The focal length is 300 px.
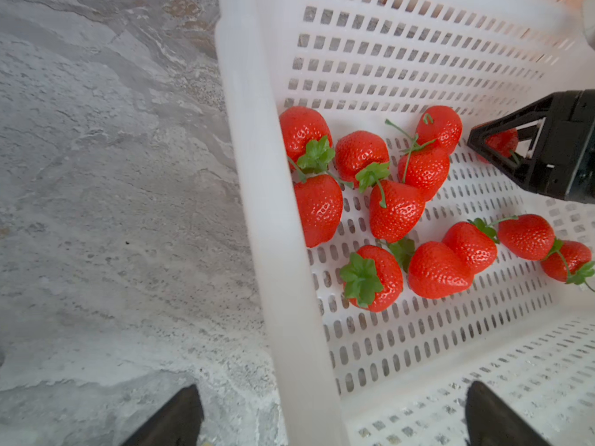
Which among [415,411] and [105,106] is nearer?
[415,411]

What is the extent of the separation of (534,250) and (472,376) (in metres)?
0.12

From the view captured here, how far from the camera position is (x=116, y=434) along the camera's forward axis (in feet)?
0.51

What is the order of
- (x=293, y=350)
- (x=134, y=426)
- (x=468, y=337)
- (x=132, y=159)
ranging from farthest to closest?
(x=468, y=337) > (x=132, y=159) > (x=134, y=426) > (x=293, y=350)

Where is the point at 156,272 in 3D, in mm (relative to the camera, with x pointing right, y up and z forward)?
(-78, -27, 179)

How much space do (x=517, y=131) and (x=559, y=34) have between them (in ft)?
0.23

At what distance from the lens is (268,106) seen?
0.348 ft

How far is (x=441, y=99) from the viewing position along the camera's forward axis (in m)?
0.23

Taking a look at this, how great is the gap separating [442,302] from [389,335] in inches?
2.18

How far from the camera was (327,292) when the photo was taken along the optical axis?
0.20m

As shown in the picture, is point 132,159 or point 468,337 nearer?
point 132,159

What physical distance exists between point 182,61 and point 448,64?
18.9 cm

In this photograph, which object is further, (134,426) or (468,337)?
(468,337)

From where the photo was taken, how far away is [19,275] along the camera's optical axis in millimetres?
162

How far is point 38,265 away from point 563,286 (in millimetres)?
413

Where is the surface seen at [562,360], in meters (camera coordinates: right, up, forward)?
(0.192, -0.093, 0.191)

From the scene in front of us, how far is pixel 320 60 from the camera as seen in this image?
0.18 metres

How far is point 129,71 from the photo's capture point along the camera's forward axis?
208mm

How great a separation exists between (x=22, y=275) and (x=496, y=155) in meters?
0.31

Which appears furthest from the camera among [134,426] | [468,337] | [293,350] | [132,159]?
[468,337]

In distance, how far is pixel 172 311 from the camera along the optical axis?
175 mm

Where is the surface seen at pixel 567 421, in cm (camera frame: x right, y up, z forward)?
(14.4, -9.9, 13.9)

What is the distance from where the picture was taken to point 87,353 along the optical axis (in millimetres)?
160
